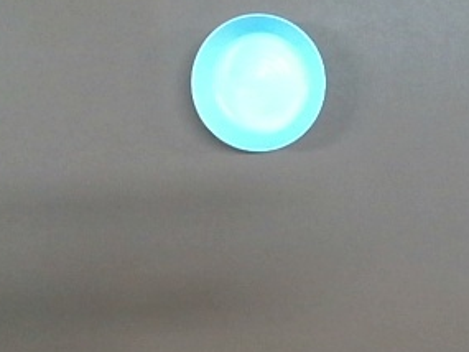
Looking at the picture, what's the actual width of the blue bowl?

123 mm

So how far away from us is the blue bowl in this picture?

598 mm

